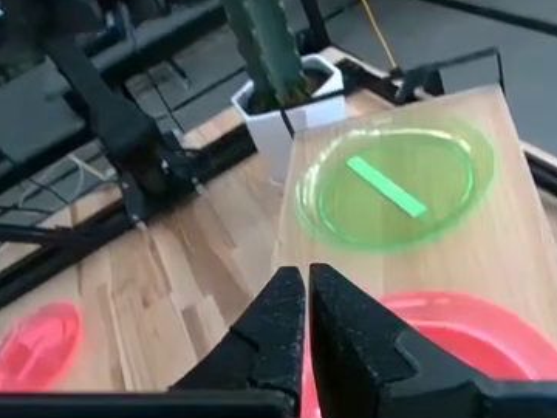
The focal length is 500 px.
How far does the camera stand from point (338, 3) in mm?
3334

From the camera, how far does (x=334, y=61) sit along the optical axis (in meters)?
0.91

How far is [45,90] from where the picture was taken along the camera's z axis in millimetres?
1265

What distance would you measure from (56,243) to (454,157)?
59.5cm

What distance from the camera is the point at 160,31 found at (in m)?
1.00

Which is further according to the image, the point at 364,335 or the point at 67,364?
the point at 67,364

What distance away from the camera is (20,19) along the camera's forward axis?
285 millimetres

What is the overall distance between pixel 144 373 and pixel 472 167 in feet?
1.34

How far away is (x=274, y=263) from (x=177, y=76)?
315.4 cm

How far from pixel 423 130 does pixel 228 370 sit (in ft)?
1.37

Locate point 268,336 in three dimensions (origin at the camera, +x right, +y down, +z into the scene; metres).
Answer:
(-0.002, 0.018, 0.071)

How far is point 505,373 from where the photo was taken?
26.9cm

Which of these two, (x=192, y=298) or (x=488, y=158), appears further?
(x=192, y=298)

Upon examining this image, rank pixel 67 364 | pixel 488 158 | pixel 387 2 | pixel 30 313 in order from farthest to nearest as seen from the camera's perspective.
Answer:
1. pixel 387 2
2. pixel 30 313
3. pixel 67 364
4. pixel 488 158

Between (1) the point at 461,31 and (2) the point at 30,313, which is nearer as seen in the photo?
(2) the point at 30,313

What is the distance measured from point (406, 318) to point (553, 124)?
72.40 inches

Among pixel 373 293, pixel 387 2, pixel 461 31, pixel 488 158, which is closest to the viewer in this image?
pixel 373 293

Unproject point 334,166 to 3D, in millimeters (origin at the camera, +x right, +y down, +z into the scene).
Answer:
(51, -39, 459)

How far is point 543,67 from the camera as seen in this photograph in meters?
2.12

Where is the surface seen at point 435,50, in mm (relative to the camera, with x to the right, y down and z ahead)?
(785, -797, 2545)

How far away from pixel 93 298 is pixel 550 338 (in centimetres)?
58.6

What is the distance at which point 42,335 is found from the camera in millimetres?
677

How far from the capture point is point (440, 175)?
0.40 metres
